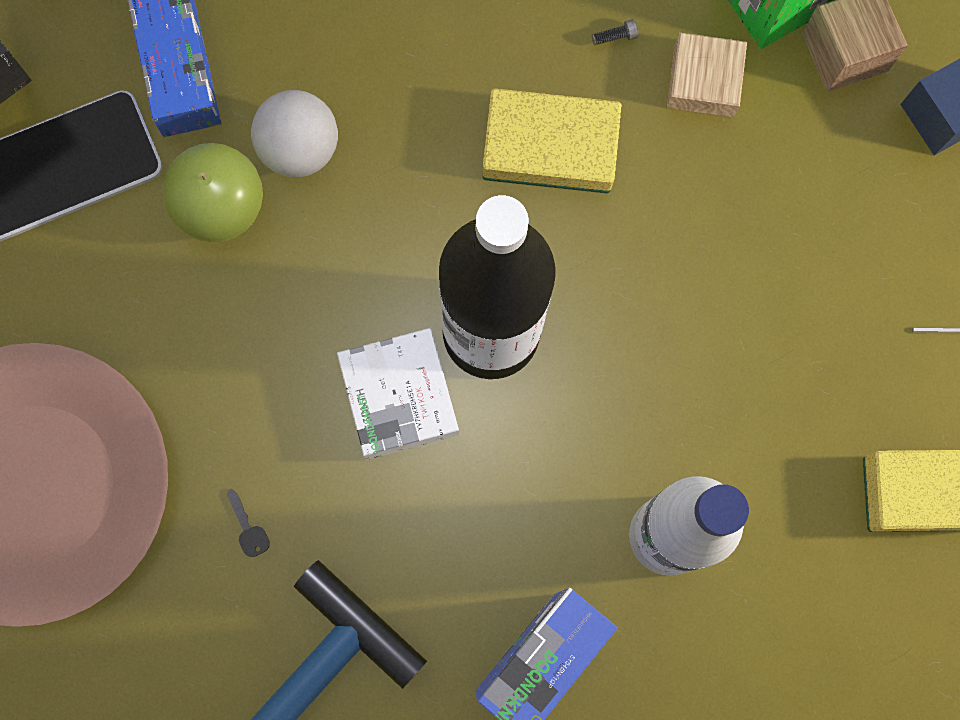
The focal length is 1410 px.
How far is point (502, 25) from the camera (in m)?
1.149
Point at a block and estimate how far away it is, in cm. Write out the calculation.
Pixel: (853, 41)
Endpoints: (811, 54), (897, 22)
Apparent size = √((897 − 811)² + (54 − 22)²) = 92 px
Actual size ≈ 7.0 cm
Depth = focal length × actual size / apparent size = 1410 × 7.0 / 92 = 107.3 cm
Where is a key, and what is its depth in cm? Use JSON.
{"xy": [249, 532], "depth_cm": 106.6}
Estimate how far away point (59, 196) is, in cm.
110.8
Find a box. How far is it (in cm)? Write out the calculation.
Pixel: (398, 394)
Endpoints: (383, 340), (412, 447)
Apparent size = √((412 − 383)² + (447 − 340)²) = 111 px
Actual size ≈ 8.4 cm
Depth = focal length × actual size / apparent size = 1410 × 8.4 / 111 = 106.7 cm
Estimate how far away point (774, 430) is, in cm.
108.9
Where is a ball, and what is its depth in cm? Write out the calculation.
Pixel: (294, 133)
Endpoints: (251, 133), (337, 133)
Apparent size = 337 − 251 = 86 px
Actual size ≈ 6.5 cm
Depth = focal length × actual size / apparent size = 1410 × 6.5 / 86 = 106.6 cm
